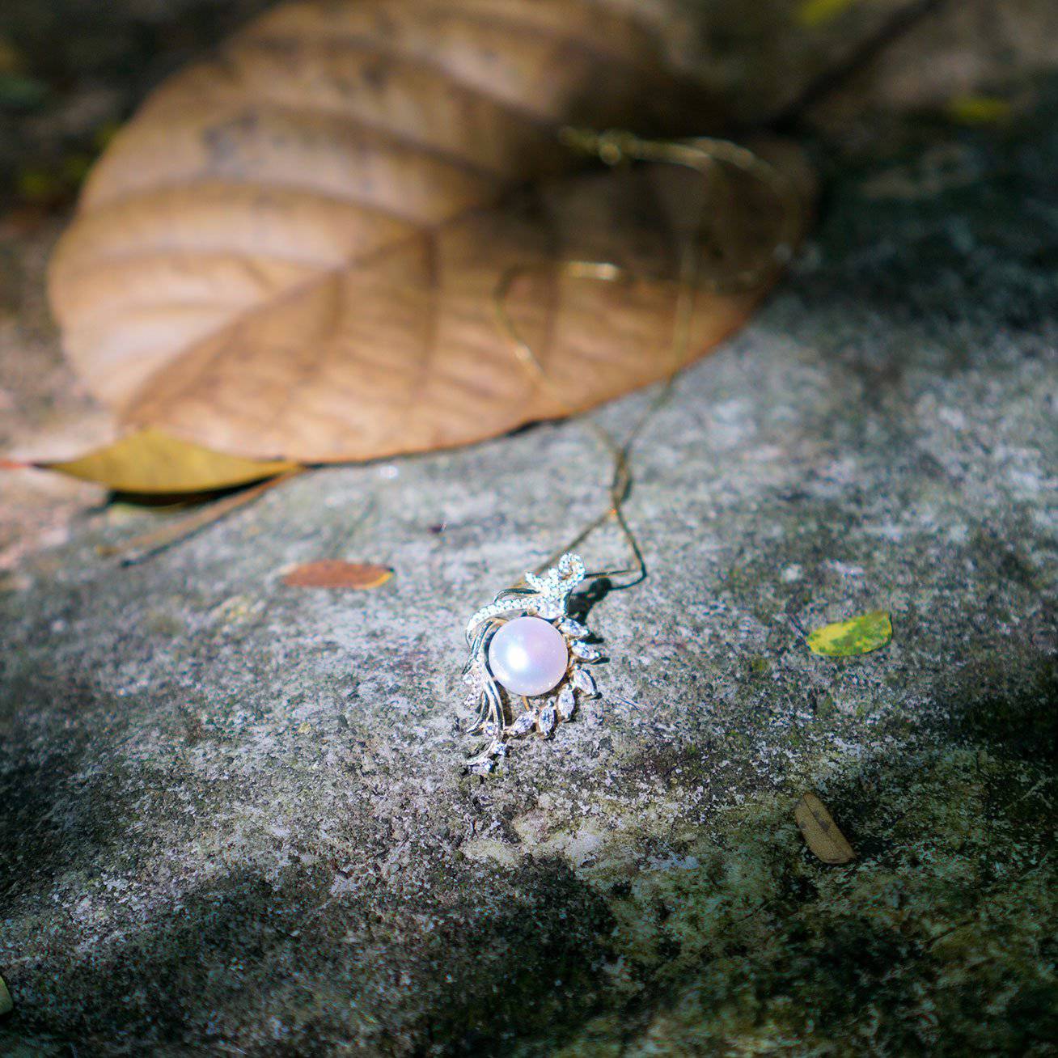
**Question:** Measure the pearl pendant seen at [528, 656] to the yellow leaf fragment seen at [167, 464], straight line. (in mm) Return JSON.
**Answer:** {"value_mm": 71}

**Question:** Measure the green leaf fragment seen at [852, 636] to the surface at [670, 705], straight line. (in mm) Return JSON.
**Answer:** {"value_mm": 27}

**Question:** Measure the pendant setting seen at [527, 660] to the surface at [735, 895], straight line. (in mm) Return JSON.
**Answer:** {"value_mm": 40}

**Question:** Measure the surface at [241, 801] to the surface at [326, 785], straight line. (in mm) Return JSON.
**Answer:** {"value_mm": 11}

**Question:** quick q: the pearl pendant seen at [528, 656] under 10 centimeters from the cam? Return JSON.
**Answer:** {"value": false}

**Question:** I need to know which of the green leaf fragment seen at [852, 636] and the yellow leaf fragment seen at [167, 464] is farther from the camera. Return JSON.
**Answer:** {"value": "yellow leaf fragment"}

